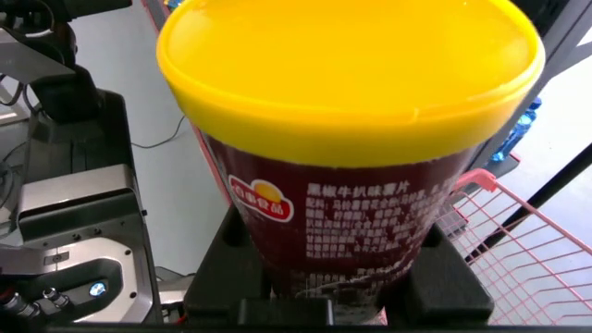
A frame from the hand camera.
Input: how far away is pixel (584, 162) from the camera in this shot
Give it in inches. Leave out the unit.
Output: 18.1
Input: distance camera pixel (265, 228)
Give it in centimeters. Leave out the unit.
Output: 6.2
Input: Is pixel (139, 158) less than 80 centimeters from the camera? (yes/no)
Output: No
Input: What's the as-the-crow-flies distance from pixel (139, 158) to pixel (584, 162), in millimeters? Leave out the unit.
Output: 1446
